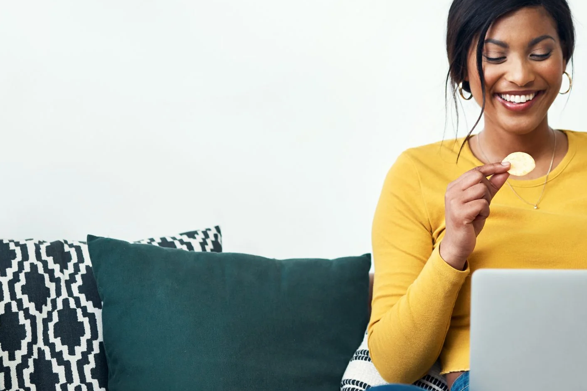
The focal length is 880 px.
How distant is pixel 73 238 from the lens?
2.06 meters

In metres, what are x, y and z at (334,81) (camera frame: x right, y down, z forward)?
(0.09, -0.26, 2.01)

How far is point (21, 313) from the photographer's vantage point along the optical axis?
1.60 metres

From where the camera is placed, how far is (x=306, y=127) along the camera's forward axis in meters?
2.01

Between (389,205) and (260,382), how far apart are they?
0.39 meters

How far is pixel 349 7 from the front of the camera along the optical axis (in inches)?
79.0

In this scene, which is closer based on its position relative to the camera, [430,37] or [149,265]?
[149,265]

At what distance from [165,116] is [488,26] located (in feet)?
2.70

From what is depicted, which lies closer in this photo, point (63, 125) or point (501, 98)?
point (501, 98)

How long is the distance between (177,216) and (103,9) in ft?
1.65

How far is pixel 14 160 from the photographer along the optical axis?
81.2 inches

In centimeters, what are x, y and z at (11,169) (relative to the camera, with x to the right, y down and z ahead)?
(-64, -6, 206)

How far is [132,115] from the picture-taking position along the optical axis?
6.73 ft

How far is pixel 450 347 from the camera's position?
58.4 inches

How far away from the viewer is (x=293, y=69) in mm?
2020

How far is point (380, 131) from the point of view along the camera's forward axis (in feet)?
6.55

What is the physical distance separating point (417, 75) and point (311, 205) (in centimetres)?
38

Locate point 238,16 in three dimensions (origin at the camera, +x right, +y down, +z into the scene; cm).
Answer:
(-12, -41, 204)

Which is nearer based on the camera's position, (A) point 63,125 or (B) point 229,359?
(B) point 229,359

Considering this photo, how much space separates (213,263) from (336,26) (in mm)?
704

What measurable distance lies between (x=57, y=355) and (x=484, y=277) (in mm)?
864
